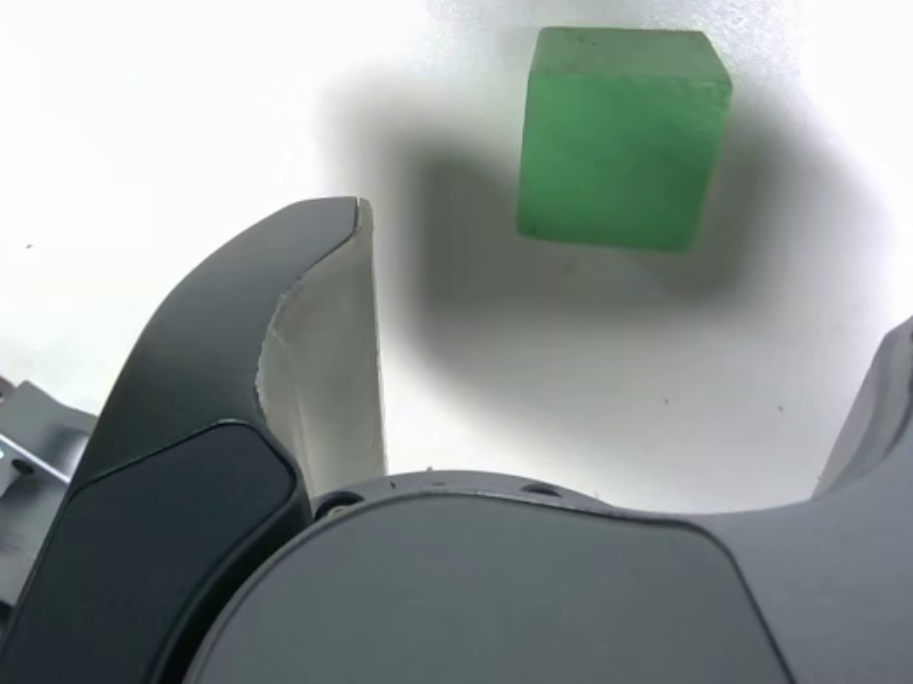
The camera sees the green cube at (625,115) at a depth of 139 millimetres.
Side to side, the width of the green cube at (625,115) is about 39 millimetres.
